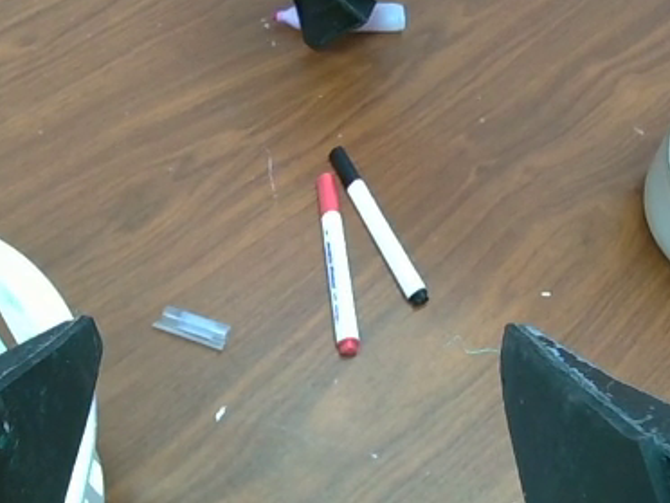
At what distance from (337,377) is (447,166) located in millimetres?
170

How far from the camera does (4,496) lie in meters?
0.11

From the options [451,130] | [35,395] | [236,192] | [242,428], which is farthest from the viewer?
[451,130]

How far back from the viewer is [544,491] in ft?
0.39

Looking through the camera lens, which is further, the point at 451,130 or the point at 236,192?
the point at 451,130

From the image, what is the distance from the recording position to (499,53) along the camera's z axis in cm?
54.2

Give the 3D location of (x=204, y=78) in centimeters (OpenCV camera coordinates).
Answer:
(-9.5, -12.6, 50.6)

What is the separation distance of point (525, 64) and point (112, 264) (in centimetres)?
34.0

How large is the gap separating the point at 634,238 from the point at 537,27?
0.647ft

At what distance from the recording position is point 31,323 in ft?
0.79

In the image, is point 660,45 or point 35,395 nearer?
point 35,395

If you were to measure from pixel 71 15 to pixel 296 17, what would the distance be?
171 mm

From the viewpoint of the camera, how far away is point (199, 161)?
0.47 meters

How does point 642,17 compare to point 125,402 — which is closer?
point 125,402

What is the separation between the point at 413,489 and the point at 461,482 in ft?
0.09

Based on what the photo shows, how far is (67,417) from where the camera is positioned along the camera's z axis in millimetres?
131

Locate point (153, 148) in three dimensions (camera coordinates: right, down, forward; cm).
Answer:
(-12.3, -7.0, 47.3)

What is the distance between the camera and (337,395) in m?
0.40

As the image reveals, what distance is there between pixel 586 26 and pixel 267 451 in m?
0.42

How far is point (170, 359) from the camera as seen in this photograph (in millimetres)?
406

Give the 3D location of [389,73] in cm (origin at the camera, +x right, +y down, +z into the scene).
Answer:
(4.1, -13.4, 52.2)

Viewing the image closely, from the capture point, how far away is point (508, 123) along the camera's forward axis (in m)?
0.51

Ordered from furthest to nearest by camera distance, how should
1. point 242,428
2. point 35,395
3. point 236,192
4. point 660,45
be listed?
point 660,45
point 236,192
point 242,428
point 35,395
